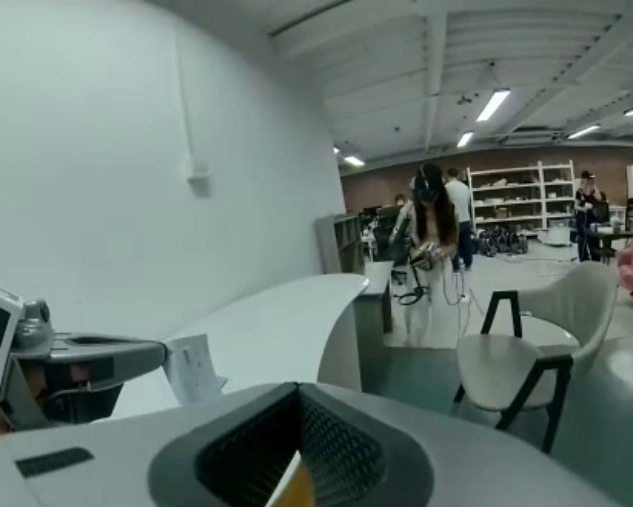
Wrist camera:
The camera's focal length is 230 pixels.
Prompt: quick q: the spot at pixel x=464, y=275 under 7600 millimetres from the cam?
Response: Yes.

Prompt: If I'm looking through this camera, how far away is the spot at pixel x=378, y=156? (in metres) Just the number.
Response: 4.906

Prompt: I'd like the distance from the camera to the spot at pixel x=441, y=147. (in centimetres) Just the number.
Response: 491.0

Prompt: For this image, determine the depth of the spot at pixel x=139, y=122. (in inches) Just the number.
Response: 25.0

